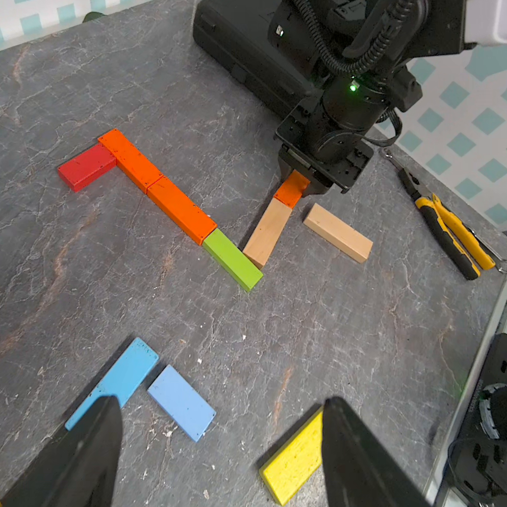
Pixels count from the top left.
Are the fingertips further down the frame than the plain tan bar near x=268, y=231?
yes

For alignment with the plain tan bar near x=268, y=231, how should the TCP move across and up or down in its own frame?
6.0 centimetres right; 10.8 centimetres down

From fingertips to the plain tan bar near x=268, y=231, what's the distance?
around 32.9 centimetres

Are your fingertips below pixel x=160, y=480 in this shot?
no

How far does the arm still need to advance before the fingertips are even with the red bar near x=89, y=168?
around 32.2 centimetres

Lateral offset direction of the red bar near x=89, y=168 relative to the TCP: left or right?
left

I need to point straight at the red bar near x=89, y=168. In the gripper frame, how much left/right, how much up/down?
15.2 centimetres left; 3.9 centimetres down

